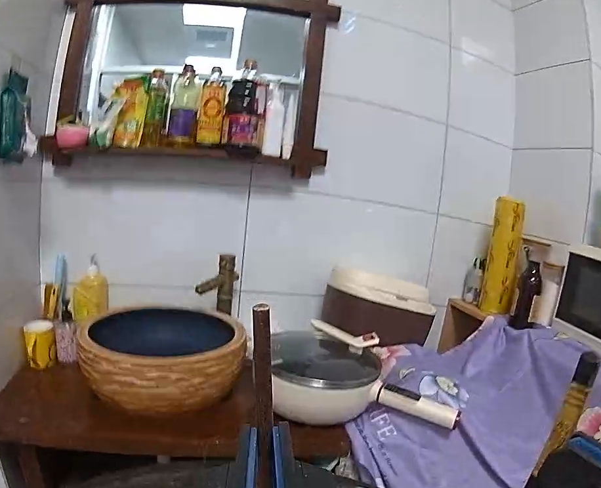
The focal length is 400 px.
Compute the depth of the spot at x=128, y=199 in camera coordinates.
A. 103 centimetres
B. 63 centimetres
A.
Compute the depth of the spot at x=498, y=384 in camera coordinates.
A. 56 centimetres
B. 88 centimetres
B.
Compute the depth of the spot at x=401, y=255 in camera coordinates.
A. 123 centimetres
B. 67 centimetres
A.
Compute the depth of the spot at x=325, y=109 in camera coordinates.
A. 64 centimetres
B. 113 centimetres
B.
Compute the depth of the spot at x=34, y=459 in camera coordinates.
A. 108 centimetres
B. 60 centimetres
B.
